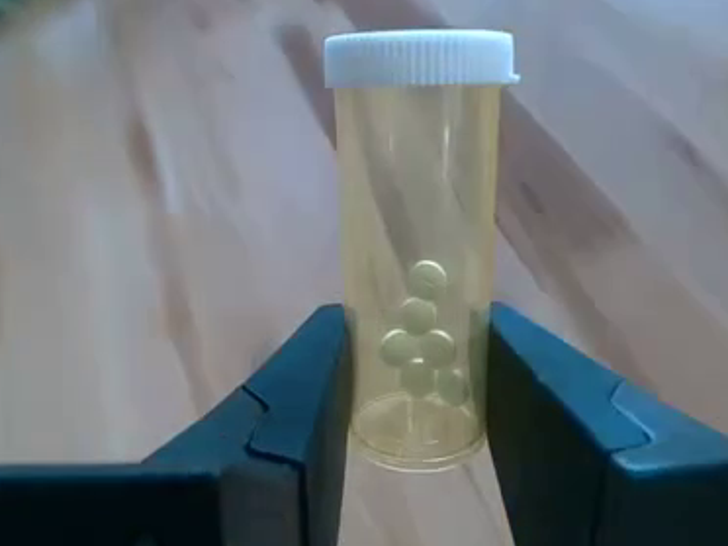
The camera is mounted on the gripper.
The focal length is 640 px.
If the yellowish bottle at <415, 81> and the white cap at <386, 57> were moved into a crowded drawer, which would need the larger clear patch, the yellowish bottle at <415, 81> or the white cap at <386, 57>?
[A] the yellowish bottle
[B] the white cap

A

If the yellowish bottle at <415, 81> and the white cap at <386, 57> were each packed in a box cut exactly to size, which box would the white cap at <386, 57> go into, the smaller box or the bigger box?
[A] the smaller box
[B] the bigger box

A

